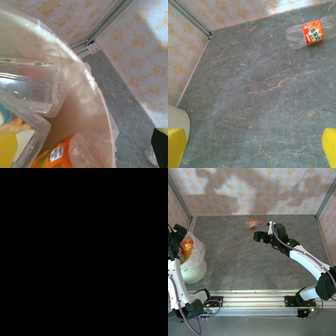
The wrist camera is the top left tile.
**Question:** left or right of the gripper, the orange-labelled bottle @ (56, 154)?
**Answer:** left

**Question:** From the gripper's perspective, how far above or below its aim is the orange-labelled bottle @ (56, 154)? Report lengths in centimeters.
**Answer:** down: 4.6 centimetres

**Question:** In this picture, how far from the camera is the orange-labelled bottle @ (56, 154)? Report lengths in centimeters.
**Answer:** 13.2 centimetres

